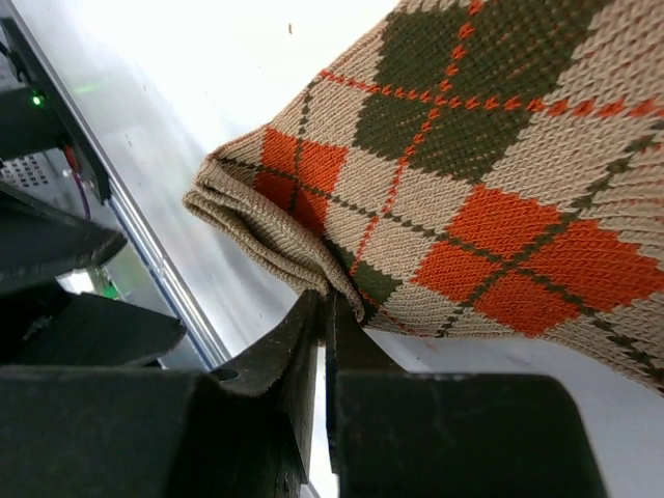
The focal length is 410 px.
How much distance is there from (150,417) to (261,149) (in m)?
0.10

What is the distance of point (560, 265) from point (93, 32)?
0.950ft

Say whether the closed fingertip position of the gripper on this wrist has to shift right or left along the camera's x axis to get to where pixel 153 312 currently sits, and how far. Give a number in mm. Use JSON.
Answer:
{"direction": "left", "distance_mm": 83}

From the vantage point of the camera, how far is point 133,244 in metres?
0.42

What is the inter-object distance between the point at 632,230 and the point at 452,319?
0.05 metres

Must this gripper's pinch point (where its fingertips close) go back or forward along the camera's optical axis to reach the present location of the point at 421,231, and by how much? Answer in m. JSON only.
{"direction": "back", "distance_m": 0.050}

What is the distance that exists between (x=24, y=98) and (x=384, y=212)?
0.45 m

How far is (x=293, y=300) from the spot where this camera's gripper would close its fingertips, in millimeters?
53

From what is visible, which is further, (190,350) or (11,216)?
(190,350)

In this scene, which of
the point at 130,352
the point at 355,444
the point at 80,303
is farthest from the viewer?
the point at 80,303

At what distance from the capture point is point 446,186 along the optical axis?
8.8cm

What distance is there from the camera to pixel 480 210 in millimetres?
85

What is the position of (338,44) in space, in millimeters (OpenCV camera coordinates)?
(0, -52, 104)

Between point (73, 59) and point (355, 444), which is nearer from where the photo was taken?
point (355, 444)

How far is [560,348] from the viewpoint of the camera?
0.10 m

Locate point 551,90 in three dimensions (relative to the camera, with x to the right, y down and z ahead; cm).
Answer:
(3.4, -2.5, 6.5)

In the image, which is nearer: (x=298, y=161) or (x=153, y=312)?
(x=298, y=161)

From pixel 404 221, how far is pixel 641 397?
0.208 ft

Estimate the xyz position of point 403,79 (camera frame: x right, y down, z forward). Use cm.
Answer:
(1.3, -3.5, 8.4)

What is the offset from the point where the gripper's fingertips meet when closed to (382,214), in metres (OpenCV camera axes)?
(0.016, -0.027, -0.043)

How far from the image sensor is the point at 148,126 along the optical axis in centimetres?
24.6

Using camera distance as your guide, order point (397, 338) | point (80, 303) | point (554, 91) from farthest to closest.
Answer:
point (80, 303), point (397, 338), point (554, 91)

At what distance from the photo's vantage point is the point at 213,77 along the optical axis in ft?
0.53

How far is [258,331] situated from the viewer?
26.0cm

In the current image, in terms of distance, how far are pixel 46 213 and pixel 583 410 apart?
0.18 metres

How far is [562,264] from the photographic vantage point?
7.7 cm

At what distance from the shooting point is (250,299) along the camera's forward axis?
245 millimetres
